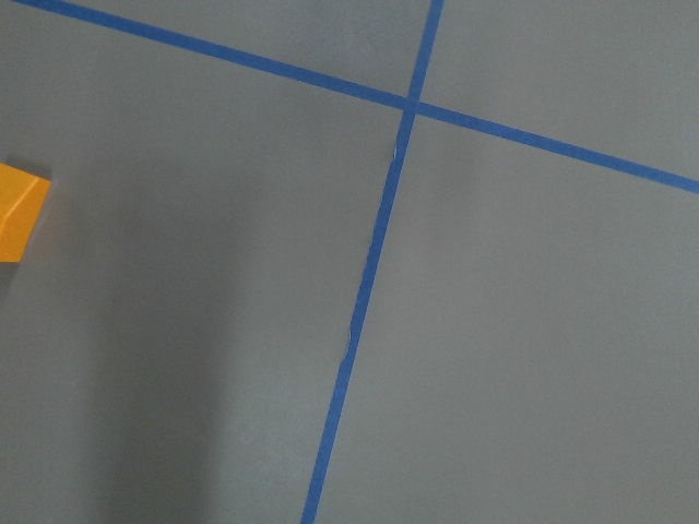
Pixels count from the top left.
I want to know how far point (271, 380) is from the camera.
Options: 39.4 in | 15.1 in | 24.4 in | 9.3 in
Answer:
15.1 in
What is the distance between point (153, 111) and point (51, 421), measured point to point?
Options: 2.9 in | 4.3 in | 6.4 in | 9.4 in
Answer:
9.4 in
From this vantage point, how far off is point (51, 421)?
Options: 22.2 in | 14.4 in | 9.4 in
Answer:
14.4 in
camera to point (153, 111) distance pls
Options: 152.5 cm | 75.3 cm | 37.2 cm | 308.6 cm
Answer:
37.2 cm
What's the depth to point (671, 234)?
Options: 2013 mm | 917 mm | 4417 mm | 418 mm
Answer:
418 mm
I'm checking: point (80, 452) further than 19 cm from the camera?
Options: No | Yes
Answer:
Yes
